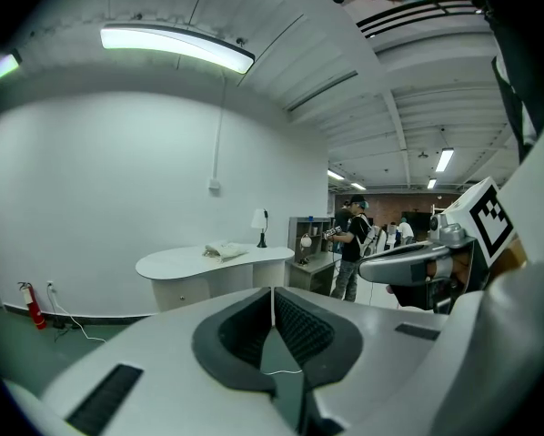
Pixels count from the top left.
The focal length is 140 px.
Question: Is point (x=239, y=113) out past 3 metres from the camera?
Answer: No

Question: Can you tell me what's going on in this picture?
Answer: A wide-angle view past a dark gripper shows a white-walled room with a curved white table, a lamp, a fire extinguisher and people standing in the background.

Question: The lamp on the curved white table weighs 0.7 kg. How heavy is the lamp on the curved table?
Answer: The lamp weighs 0.7 kg.

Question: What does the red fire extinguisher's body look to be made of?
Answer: Painted metal

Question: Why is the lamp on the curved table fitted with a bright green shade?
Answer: It isn't green; the shade is white.

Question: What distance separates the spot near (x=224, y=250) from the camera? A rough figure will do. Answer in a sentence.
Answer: Looking through the camera, the spot near (x=224, y=250) is about 0.9 metres away.

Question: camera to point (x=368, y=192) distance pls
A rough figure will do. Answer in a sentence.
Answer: From the look of it, point (x=368, y=192) is 4.7 metres from the camera.

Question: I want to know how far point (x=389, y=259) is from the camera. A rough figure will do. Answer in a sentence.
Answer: The estimated depth of point (x=389, y=259) from the camera is 0.1 metres.

